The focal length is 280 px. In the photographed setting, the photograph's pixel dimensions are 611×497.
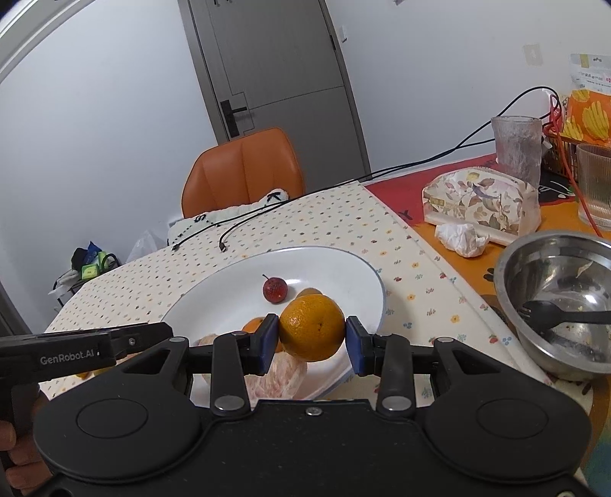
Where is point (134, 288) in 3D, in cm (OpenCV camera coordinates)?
(-31.8, 6.4, 43.1)

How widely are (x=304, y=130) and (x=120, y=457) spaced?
181.0cm

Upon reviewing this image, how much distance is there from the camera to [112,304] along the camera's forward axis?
0.398m

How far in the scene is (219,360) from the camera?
0.247 ft

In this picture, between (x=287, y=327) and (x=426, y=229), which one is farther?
(x=426, y=229)

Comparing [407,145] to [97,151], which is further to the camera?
[97,151]

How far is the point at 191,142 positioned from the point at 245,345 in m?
1.777

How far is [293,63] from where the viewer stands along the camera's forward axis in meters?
1.463

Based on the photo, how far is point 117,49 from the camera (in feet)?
3.766

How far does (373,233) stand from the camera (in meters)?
0.370

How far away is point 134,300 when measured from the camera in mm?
389

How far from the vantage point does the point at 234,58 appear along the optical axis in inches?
54.28

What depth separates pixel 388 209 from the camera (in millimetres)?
422

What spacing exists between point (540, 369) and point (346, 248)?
262mm

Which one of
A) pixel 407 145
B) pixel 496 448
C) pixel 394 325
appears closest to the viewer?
pixel 496 448

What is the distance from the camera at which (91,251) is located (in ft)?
5.124

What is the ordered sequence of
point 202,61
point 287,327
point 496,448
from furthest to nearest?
point 202,61
point 287,327
point 496,448

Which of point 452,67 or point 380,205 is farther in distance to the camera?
point 452,67

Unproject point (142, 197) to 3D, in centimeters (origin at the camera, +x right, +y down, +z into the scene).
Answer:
(-113.0, -36.4, 161.4)

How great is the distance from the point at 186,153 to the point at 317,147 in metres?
0.829

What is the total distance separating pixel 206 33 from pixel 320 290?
5.950 ft

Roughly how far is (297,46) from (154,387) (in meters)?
1.883

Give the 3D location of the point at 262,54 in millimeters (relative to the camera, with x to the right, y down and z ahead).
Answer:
(-310, -1193, 1405)
